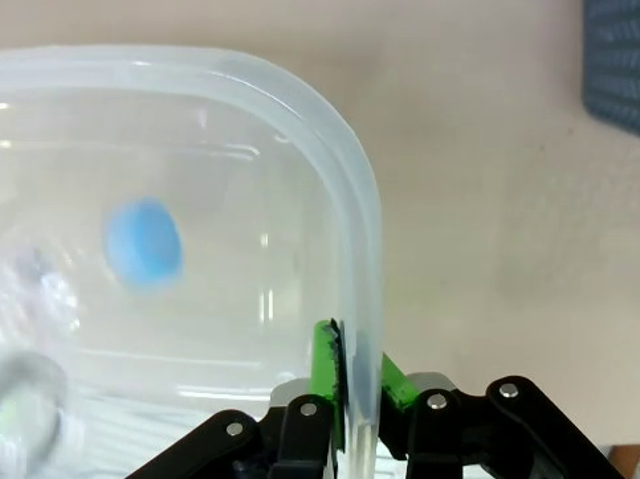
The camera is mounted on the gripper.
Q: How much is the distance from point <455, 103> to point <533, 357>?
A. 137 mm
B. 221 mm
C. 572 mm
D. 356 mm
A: B
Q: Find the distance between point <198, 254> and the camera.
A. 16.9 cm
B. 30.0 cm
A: B
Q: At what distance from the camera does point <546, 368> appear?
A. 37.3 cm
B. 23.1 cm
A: A
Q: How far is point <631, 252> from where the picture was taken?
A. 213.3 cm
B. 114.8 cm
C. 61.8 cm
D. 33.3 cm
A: D
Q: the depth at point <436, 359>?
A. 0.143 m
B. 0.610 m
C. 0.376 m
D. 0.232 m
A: C
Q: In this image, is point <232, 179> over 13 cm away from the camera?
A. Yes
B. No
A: A
